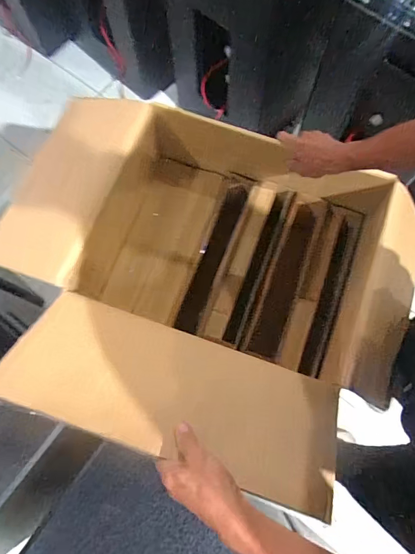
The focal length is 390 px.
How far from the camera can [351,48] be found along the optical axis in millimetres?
916

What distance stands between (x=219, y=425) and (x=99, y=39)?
149.1 centimetres

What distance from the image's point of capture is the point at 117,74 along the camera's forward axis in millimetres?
1606

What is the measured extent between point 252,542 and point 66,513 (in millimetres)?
352

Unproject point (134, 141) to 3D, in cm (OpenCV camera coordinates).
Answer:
(-14.1, -26.1, 75.6)

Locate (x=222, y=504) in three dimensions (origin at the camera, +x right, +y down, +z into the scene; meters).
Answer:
(0.015, 0.229, 0.398)

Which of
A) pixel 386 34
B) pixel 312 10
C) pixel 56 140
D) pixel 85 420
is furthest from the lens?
pixel 312 10

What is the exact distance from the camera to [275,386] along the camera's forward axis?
585 millimetres

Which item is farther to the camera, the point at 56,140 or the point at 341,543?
the point at 341,543

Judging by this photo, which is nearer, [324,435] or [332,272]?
[324,435]

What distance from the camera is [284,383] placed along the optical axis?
590mm

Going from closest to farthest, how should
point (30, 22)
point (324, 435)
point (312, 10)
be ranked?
point (324, 435), point (312, 10), point (30, 22)

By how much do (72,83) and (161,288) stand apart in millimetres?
1271

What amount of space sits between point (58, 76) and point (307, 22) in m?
1.026

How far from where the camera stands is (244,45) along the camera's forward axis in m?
1.283

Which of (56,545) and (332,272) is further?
(332,272)

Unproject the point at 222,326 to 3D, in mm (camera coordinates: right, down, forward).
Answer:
(28, 96, 773)

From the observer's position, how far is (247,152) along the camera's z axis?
0.772m

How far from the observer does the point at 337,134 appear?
1207 millimetres

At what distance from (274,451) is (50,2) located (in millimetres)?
1576

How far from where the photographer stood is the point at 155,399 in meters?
0.531

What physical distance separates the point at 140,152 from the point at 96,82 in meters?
1.111

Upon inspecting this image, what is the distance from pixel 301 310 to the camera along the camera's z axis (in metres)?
0.784
